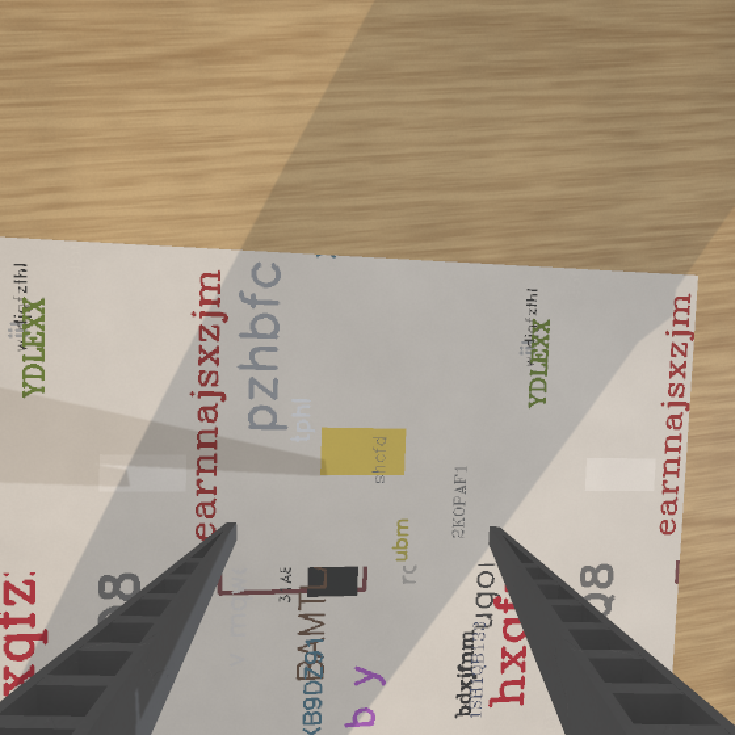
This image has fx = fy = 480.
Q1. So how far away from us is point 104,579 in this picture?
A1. About 19.0 centimetres.

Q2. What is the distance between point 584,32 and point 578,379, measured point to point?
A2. Best guess: 14.4 centimetres.

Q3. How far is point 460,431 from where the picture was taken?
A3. Point 460,431 sits about 20.3 centimetres away.

